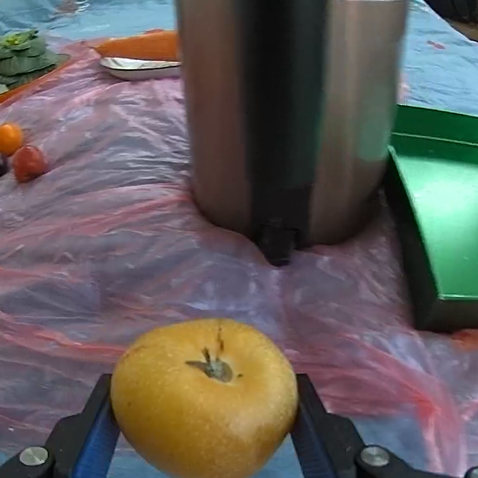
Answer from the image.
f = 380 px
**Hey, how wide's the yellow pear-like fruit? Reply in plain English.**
The breadth of the yellow pear-like fruit is about 4.9 cm.

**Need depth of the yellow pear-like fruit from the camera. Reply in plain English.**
The depth of the yellow pear-like fruit is 9.2 cm.

